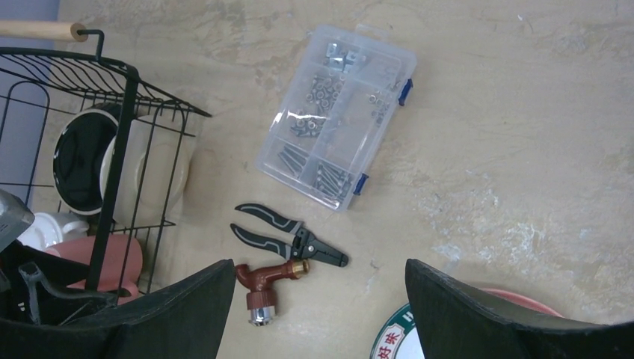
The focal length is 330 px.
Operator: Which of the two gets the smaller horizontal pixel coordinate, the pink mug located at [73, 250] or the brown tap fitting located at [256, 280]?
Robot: the pink mug
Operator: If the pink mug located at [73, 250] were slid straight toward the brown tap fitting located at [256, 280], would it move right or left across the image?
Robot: right
